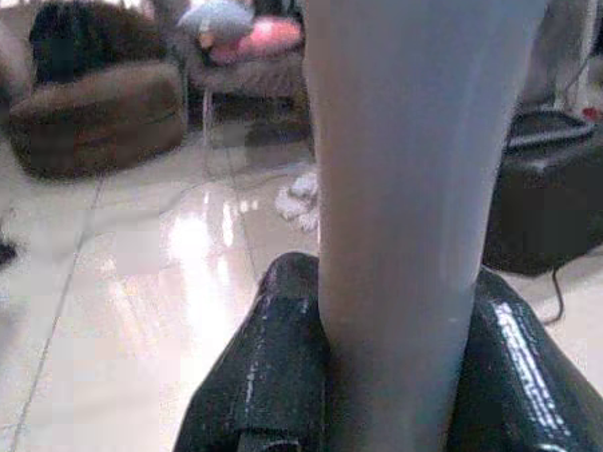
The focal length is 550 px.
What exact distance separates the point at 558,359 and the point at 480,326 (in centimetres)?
1.0

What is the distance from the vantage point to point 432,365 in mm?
67

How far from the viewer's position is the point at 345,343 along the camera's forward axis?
2.68 inches

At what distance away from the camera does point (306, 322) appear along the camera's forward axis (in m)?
0.070

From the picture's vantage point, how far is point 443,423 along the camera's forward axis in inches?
2.93

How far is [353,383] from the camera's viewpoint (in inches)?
2.77

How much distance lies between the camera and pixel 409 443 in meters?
0.075

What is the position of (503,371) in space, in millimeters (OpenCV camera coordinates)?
(24, 17, 64)

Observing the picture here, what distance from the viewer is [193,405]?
0.065 meters

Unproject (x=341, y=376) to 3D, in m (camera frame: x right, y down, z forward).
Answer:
(0.005, 0.020, 0.071)

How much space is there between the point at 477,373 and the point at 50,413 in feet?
3.953

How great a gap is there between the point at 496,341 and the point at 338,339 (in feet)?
0.065

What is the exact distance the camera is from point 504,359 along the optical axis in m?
0.065

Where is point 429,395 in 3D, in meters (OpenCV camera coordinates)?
(0.017, 0.022, 0.070)

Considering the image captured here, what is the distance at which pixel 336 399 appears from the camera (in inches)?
2.89
